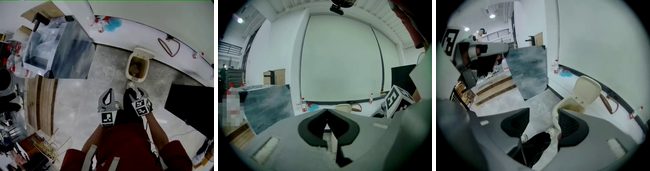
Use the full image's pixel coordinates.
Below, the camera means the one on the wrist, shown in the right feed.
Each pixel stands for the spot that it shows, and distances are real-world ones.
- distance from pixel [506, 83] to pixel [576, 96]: 1582 mm
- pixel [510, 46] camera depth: 1224 mm
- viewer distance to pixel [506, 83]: 1214 mm
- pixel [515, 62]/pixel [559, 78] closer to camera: pixel [515, 62]
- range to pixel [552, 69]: 798 mm
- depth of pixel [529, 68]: 631 mm
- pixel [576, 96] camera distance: 414 mm
